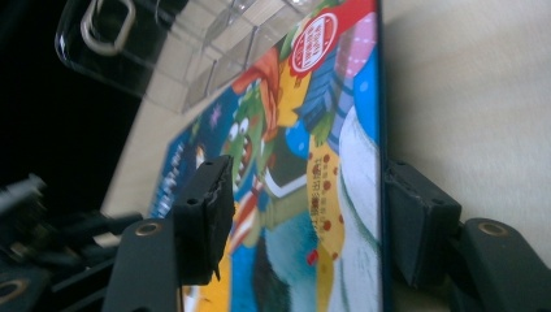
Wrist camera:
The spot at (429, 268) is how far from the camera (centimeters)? 6.9 centimeters
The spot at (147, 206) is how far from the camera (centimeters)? 36.2 centimeters
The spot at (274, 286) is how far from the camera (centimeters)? 11.5 centimeters
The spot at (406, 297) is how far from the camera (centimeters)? 8.3 centimeters
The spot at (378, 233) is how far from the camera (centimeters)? 7.3 centimeters
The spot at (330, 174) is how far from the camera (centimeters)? 9.6 centimeters
